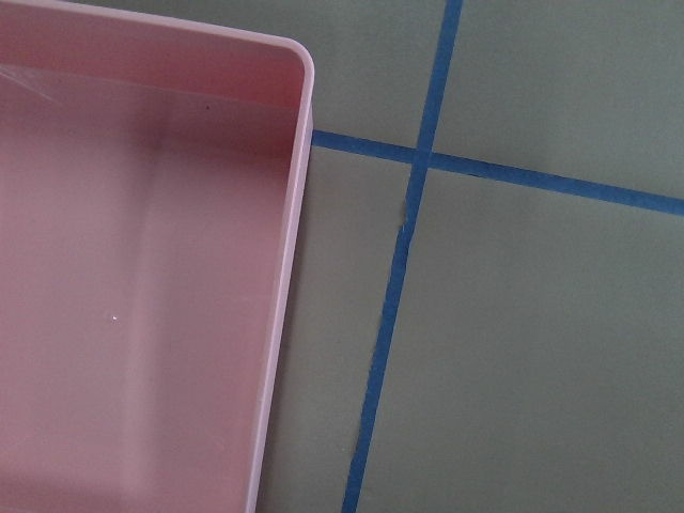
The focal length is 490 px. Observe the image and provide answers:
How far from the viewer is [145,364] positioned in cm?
33.4

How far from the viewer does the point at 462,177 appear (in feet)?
1.05

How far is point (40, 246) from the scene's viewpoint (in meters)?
0.33

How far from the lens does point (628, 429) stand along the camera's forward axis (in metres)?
0.33

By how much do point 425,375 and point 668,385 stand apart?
160 mm

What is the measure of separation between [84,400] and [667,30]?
1.475 feet

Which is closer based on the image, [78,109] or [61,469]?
[78,109]

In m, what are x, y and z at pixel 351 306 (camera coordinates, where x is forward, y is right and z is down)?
(0.328, 0.005, 0.034)

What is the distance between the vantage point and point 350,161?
1.050 feet

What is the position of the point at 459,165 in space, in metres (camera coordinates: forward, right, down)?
(0.318, 0.074, -0.058)

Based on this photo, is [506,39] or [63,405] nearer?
[506,39]

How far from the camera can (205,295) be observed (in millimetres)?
328

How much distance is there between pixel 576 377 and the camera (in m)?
0.33

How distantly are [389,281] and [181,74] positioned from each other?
0.585 feet

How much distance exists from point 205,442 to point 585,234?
288 millimetres

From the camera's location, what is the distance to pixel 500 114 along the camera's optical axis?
12.39 inches

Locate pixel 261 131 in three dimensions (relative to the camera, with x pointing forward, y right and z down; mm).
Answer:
(318, -53, -79)

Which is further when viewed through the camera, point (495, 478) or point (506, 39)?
point (495, 478)

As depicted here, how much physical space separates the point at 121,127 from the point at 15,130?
71 millimetres

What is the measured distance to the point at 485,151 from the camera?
1.040 feet

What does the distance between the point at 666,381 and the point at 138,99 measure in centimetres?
39.1
